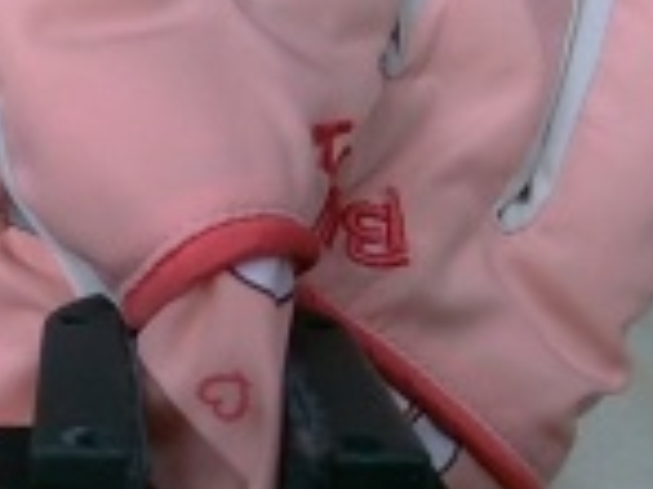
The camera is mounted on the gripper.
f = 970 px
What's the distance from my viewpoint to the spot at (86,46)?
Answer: 92 mm
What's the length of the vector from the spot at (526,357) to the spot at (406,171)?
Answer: 25 mm
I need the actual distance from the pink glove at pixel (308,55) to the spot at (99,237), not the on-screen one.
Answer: 28 mm
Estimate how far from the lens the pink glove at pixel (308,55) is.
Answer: 102 mm
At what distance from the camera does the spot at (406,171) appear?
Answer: 117 mm
